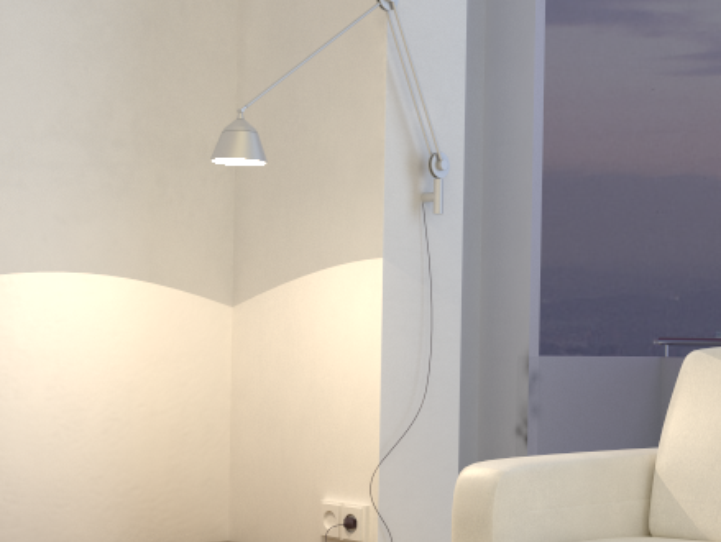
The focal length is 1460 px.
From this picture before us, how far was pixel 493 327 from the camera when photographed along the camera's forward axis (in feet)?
24.3

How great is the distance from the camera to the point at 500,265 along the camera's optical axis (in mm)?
7396

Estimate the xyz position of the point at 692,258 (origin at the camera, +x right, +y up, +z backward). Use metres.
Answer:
(2.38, 0.09, -10.50)

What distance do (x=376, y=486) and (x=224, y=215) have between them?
3.59 ft

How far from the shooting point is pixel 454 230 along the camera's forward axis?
15.0ft

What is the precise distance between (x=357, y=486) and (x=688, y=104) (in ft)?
22.5

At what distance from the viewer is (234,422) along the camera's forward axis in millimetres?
4814

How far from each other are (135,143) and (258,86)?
472 millimetres

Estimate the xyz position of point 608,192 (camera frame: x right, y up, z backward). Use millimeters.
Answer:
(1792, 560, -10593)

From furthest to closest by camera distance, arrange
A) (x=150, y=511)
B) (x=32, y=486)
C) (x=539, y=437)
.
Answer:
(x=539, y=437) → (x=150, y=511) → (x=32, y=486)

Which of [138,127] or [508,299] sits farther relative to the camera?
[508,299]

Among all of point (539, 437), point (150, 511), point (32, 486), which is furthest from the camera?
point (539, 437)

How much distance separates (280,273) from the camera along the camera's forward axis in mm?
4681

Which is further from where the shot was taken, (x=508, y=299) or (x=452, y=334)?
(x=508, y=299)

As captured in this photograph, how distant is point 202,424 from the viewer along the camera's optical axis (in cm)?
475

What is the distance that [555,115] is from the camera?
10660 millimetres

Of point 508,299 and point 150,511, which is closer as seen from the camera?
point 150,511

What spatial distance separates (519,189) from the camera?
7.33 meters

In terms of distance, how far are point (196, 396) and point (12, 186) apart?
0.93 meters

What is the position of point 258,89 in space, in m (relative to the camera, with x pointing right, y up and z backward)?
(-0.33, 0.59, -4.80)

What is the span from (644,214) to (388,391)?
21.5 ft

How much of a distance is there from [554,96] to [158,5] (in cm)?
635

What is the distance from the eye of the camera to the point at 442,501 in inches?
177
